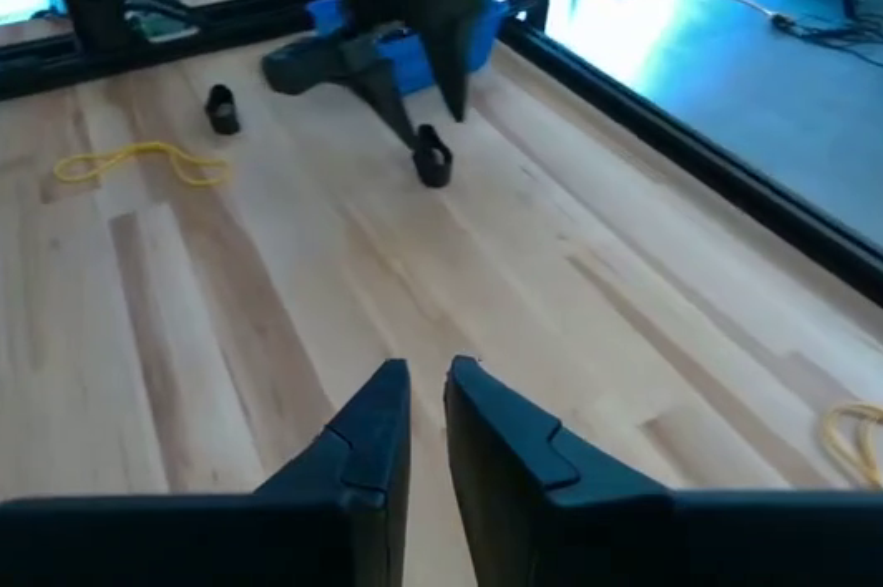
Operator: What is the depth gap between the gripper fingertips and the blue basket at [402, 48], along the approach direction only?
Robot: I'd say 393 millimetres.
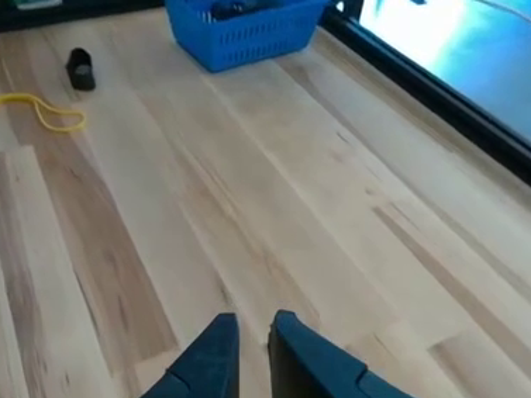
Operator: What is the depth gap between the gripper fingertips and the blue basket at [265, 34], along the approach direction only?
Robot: I'd say 418 millimetres.
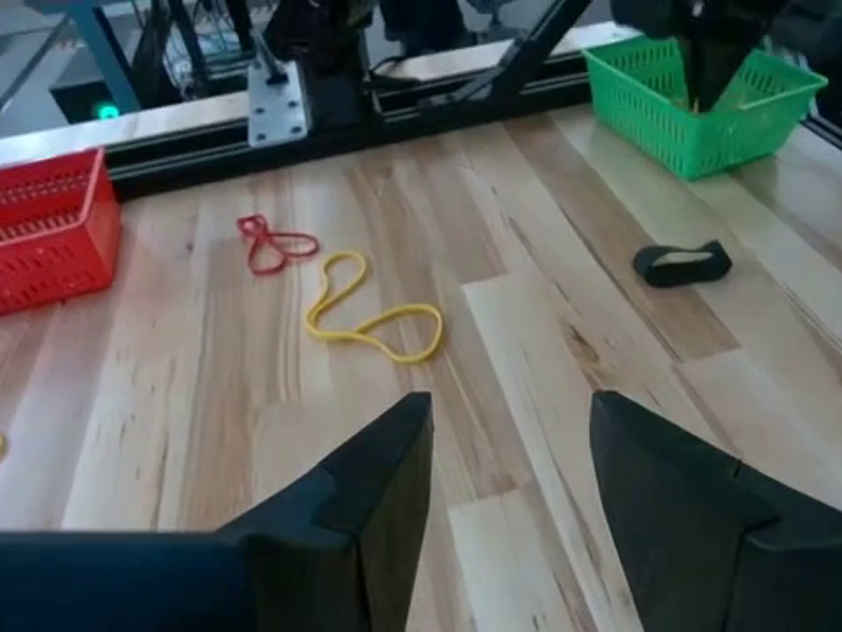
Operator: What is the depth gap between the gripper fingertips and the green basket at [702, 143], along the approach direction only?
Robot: I'd say 314 millimetres.
